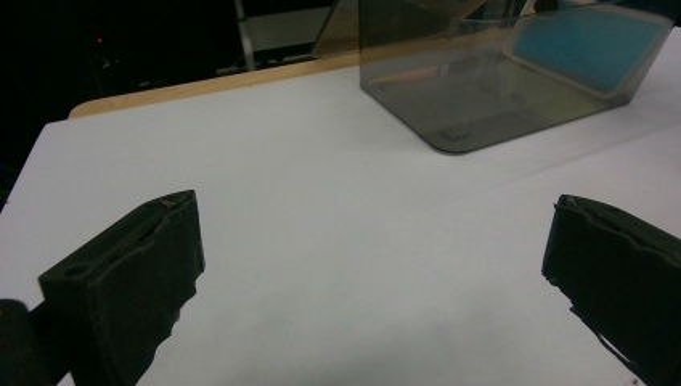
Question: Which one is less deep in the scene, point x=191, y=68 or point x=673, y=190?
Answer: point x=673, y=190

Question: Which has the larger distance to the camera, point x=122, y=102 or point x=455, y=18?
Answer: point x=122, y=102

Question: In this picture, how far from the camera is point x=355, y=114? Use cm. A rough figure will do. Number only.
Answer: 33

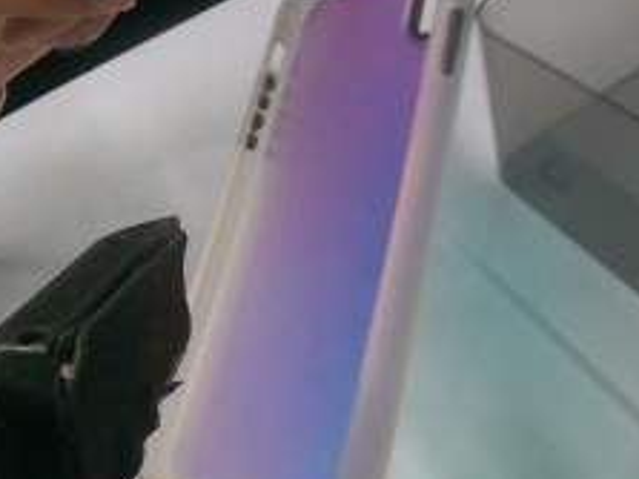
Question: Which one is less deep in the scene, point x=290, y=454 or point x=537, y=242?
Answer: point x=290, y=454

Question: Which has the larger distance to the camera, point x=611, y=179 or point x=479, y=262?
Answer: point x=479, y=262

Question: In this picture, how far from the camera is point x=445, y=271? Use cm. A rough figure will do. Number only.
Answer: 30

